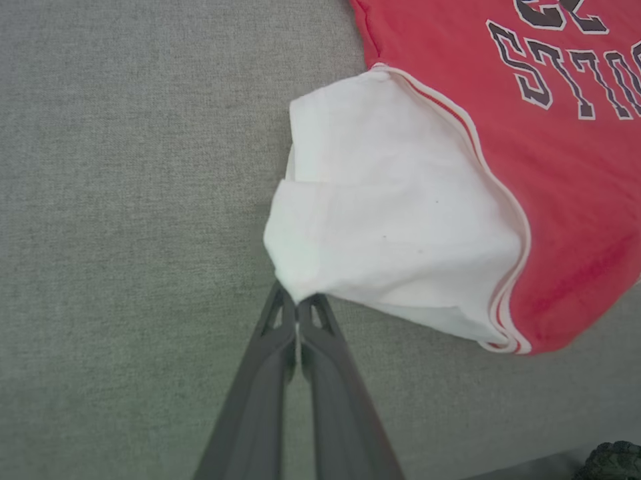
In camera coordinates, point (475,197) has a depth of 14 cm.
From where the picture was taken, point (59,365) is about 12 cm away.
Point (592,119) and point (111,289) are 27 cm apart.
